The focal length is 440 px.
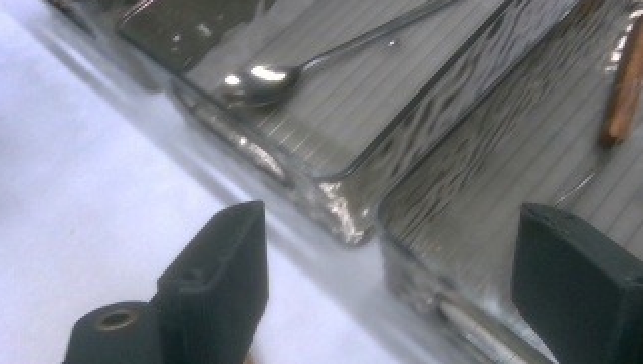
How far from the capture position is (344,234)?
21.8cm

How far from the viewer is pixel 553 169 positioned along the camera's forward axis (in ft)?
0.758

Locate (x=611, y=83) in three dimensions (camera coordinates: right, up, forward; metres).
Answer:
(0.176, 0.060, 0.255)

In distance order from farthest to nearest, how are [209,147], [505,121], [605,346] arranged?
1. [209,147]
2. [505,121]
3. [605,346]

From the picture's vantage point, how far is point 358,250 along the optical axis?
0.751ft

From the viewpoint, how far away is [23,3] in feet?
1.257

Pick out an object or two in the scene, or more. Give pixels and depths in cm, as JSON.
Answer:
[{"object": "spoon", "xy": [328, 55], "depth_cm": 29.8}, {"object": "wooden-handled knife", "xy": [629, 73], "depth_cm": 24.4}]

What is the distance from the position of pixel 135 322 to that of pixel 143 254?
200mm

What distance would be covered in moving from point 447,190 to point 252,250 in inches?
5.66

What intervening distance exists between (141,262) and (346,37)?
0.195m

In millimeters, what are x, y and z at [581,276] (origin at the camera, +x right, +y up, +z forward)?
(45, -16, 72)

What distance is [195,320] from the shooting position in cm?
6.7

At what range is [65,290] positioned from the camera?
0.812 feet

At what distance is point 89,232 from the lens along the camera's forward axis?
264 mm

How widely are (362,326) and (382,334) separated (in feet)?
0.034

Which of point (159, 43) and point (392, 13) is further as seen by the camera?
point (392, 13)

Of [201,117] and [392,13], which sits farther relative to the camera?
[392,13]

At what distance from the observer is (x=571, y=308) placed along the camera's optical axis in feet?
0.247
